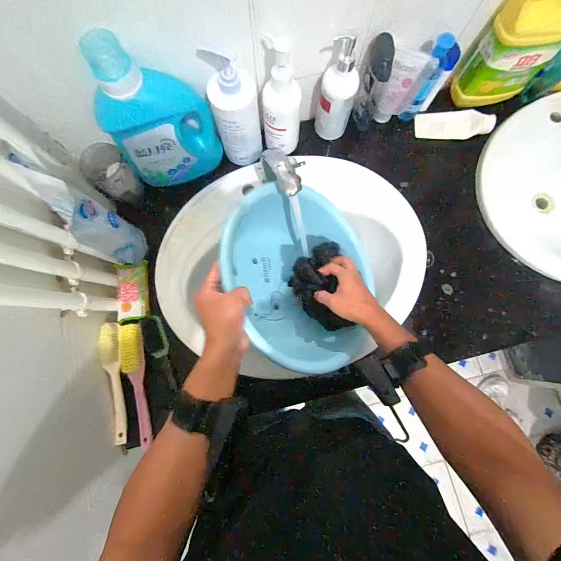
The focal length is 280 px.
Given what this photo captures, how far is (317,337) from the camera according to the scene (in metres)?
0.551

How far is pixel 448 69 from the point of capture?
0.519 metres

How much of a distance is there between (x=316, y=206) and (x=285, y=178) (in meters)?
0.157

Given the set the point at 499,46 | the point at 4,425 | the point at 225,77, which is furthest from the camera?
the point at 499,46

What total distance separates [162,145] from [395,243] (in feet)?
1.585

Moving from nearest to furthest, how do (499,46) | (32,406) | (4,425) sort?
1. (4,425)
2. (32,406)
3. (499,46)

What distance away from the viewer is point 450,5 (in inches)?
19.55

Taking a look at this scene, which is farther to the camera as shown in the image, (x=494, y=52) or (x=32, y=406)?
(x=494, y=52)

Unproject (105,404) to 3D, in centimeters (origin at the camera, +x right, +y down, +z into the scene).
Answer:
(-31.7, 22.5, 50.0)

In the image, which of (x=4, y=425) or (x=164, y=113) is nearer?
(x=4, y=425)

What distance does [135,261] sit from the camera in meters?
0.548

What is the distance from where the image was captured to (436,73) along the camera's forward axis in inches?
20.46

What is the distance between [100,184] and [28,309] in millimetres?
263

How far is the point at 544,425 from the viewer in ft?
4.102

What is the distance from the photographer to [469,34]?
20.40 inches

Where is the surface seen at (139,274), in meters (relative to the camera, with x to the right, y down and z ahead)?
(-0.277, -0.012, 0.542)

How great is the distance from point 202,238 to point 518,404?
5.322 feet

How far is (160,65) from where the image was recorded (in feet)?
1.923

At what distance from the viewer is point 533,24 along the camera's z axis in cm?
46.2

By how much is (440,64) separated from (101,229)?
0.668m

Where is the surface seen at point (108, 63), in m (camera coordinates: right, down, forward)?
(-0.224, -0.284, 0.360)

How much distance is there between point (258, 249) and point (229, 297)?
0.232m
